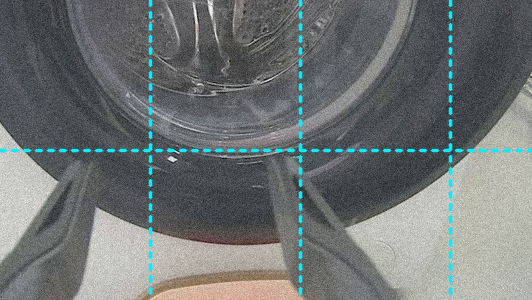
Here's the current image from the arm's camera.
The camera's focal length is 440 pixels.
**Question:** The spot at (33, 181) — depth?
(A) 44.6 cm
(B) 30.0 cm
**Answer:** A

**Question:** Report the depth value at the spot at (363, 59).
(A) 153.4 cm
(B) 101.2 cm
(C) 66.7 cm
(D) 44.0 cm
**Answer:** D

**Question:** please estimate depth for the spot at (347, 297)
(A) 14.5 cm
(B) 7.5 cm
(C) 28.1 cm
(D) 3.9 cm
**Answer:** B

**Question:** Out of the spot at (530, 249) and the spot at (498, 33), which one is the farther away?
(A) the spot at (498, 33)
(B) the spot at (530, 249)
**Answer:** B

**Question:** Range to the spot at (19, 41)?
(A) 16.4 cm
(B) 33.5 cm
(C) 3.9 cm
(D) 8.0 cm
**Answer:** B

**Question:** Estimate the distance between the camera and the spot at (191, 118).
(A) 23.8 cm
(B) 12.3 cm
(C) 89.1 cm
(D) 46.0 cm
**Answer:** D

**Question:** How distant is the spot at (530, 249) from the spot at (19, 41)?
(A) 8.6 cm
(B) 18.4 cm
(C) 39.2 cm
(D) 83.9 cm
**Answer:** D

